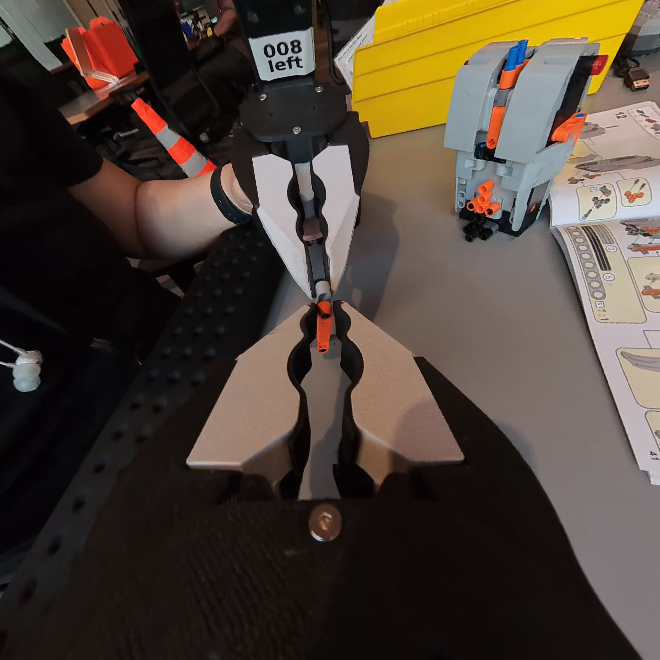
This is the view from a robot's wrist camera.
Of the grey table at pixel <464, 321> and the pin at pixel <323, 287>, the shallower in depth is the pin.
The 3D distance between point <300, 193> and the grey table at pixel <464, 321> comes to 6.1 inches.
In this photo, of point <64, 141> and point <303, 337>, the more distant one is point <64, 141>.
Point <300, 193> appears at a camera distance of 8.3 inches.
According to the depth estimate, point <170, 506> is 2.2 inches from the camera.
